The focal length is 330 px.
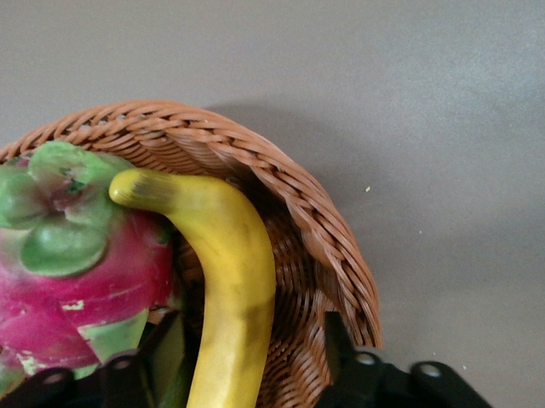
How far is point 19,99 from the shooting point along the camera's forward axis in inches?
10.13

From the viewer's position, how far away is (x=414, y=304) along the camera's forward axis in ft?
0.711

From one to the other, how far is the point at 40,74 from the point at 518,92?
0.326 m

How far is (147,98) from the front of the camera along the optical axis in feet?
0.769

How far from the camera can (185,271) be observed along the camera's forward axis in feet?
0.741

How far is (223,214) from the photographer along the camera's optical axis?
164mm

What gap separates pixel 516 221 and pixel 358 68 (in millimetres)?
133

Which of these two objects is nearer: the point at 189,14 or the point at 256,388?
the point at 256,388

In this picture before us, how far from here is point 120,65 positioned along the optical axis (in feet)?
0.770

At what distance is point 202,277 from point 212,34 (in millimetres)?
165

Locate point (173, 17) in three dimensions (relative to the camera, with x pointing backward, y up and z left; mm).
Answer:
(-221, 127, 68)

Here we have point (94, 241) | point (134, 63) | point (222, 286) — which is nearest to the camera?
point (94, 241)

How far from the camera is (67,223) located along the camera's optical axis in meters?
0.134

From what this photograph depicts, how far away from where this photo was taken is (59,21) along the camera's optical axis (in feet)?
0.785

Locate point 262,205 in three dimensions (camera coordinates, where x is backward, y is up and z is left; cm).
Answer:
(-20.1, 0.0, 0.7)

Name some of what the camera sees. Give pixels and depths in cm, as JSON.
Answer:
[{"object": "banana", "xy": [228, 297], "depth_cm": 18.2}]

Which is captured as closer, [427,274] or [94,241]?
[94,241]

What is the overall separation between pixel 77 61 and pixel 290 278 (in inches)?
8.68
